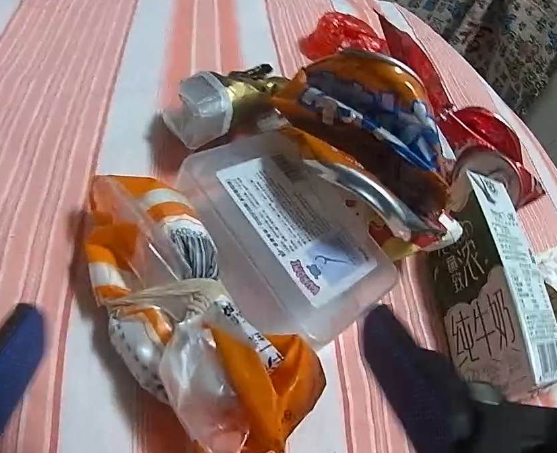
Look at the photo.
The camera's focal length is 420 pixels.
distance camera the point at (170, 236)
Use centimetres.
13.9
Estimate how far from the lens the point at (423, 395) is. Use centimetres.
8.6
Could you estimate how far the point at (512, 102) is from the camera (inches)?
36.7
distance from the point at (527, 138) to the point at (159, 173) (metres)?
0.403
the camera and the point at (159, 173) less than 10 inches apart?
yes
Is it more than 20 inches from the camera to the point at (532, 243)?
no
